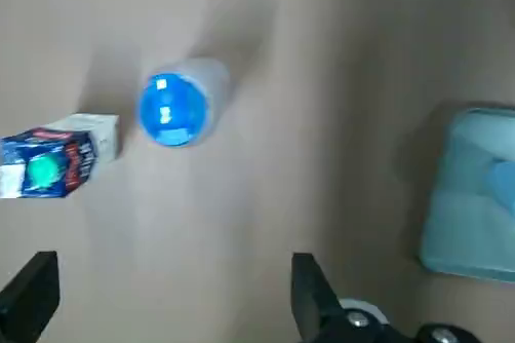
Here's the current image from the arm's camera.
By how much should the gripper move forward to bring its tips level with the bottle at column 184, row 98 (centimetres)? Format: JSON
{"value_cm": 20.6}
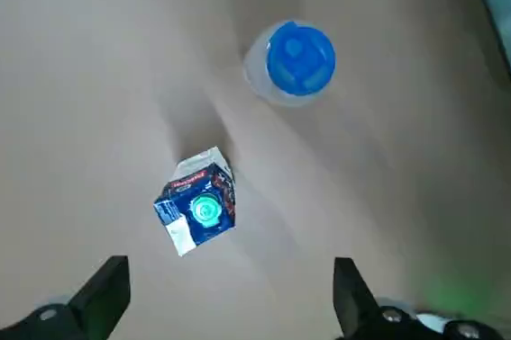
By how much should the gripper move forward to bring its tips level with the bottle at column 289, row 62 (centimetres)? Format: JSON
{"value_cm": 17.3}
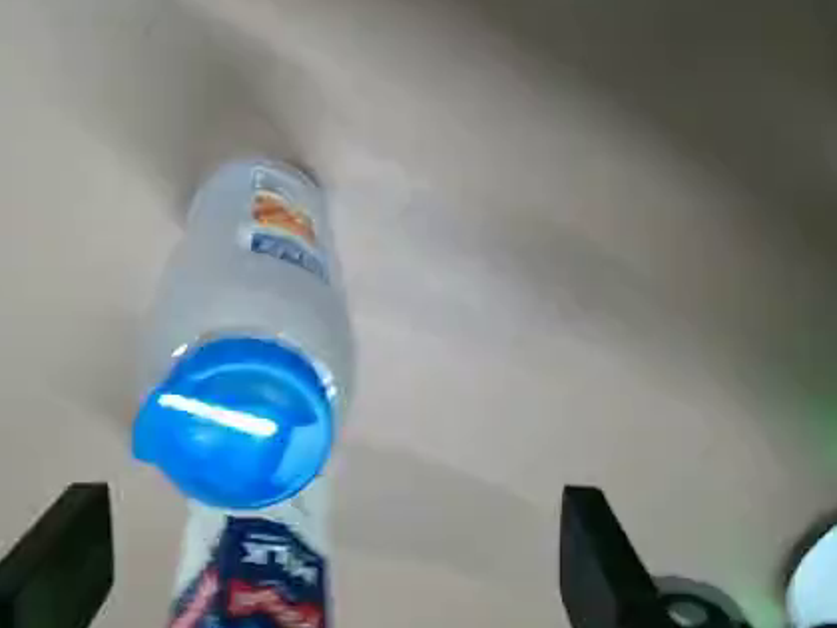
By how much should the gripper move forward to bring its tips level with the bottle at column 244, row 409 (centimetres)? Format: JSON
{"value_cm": 10.5}
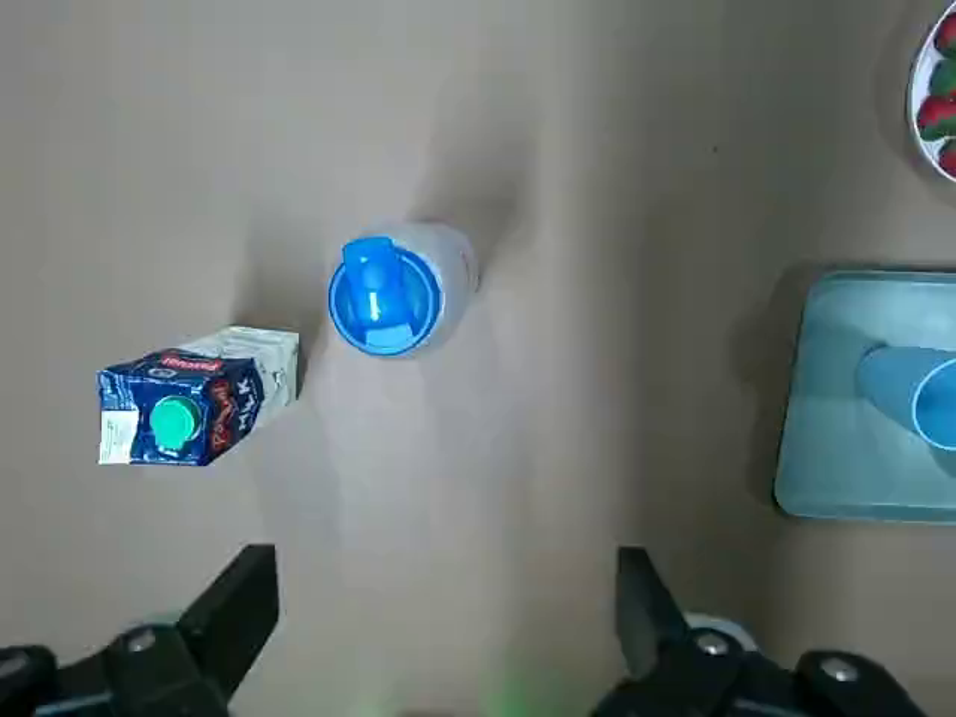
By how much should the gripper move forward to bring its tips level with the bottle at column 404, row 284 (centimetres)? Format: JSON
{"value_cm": 17.5}
